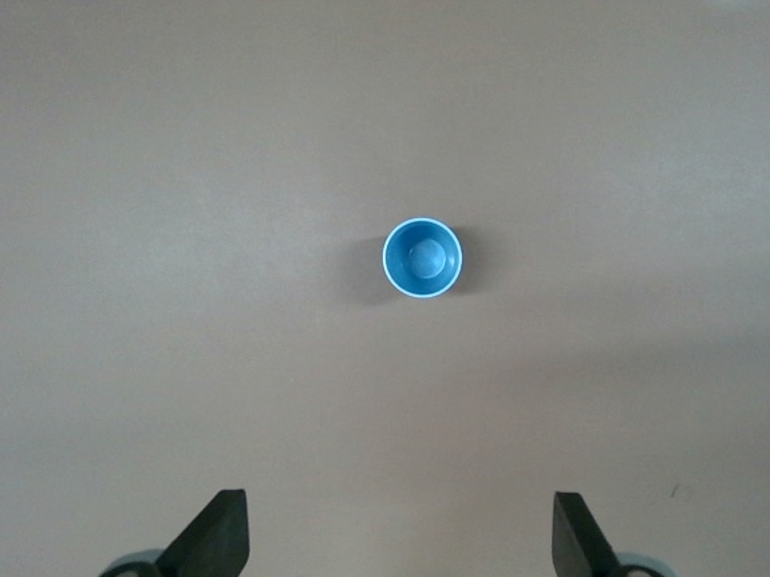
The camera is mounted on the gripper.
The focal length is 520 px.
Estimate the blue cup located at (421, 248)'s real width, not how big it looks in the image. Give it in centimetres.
My estimate is 8.3 cm.
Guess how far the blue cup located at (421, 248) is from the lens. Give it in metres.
0.601 m, roughly.
